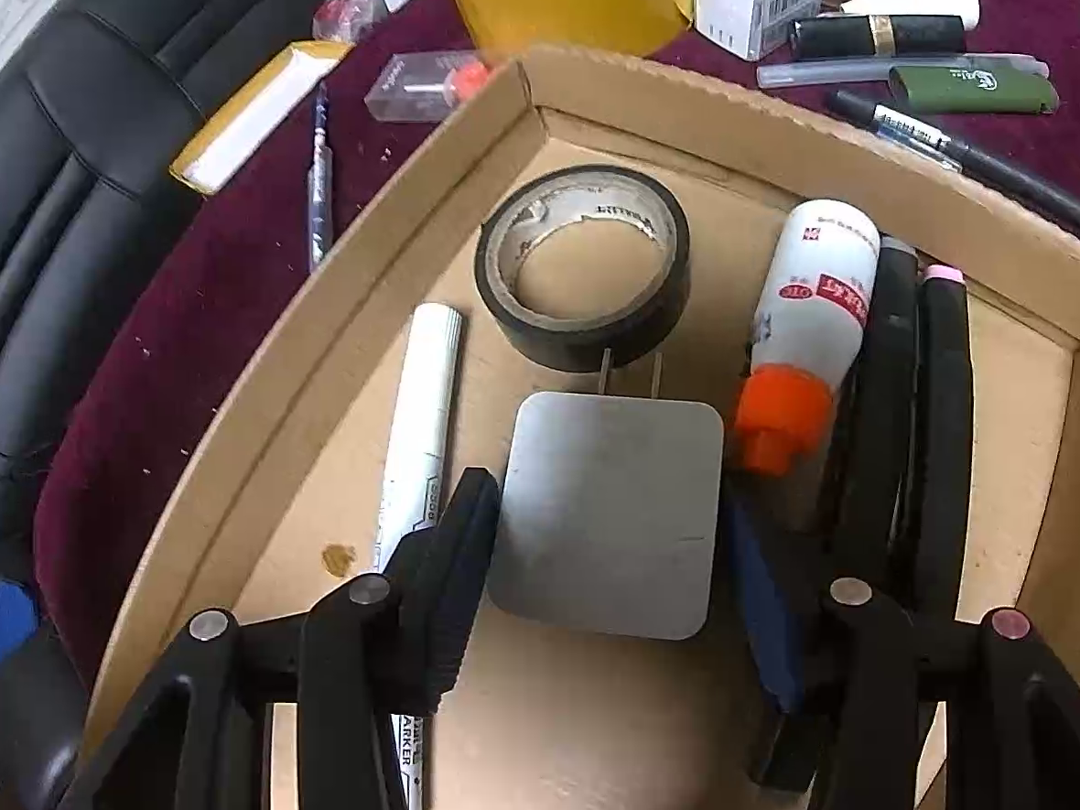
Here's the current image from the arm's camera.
* **width (the black tape roll seen at (x=565, y=198)):** 5.8 cm
* **the cardboard tray seen at (x=585, y=760)-the black tape roll seen at (x=565, y=198) closer to camera:** the cardboard tray
